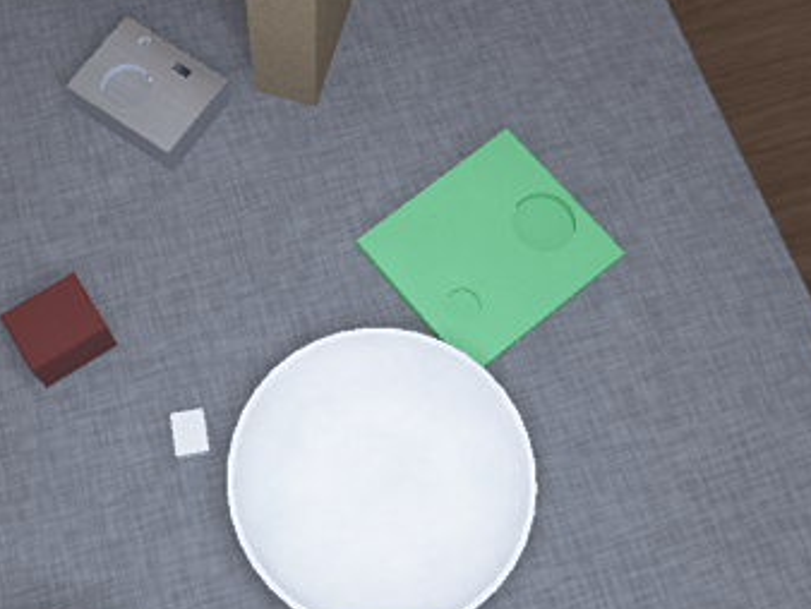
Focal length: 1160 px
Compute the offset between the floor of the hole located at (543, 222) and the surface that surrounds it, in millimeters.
7
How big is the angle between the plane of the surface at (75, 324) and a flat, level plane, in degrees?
1
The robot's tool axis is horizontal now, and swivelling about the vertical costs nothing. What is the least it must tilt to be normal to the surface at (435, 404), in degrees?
53
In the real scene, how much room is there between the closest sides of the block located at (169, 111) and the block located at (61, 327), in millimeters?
96
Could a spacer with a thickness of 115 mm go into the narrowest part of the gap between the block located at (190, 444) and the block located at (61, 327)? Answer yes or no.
no
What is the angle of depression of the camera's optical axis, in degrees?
72
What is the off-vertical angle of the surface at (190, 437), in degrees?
89
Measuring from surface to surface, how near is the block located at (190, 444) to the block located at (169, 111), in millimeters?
157
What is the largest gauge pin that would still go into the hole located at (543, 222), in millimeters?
39
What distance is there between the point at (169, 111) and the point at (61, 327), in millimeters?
154
